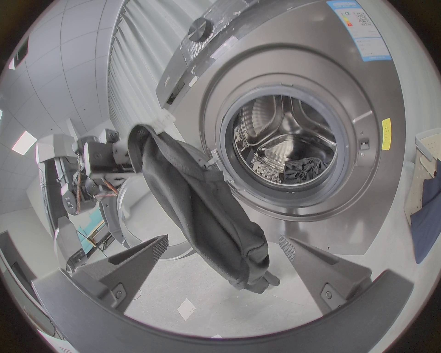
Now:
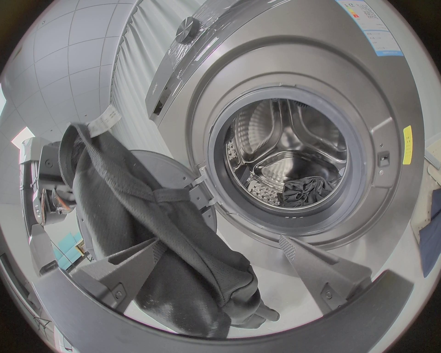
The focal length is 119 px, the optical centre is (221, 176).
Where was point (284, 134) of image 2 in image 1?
[285, 118]
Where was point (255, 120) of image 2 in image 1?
[258, 105]
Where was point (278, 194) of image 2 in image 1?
[280, 173]
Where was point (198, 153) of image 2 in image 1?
[210, 138]
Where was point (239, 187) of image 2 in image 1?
[246, 167]
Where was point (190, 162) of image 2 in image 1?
[203, 146]
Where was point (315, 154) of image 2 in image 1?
[313, 138]
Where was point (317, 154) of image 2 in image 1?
[316, 137]
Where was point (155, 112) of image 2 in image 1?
[168, 102]
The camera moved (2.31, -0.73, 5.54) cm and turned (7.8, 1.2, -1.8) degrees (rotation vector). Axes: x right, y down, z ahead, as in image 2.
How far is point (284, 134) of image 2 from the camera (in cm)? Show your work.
Same point in image 1: (285, 118)
Lens distortion: too large to triangulate
Estimated depth ≈ 40.1 cm
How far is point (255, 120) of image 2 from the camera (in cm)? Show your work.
Same point in image 1: (258, 105)
Lens distortion: too large to triangulate
Estimated depth ≈ 45.6 cm
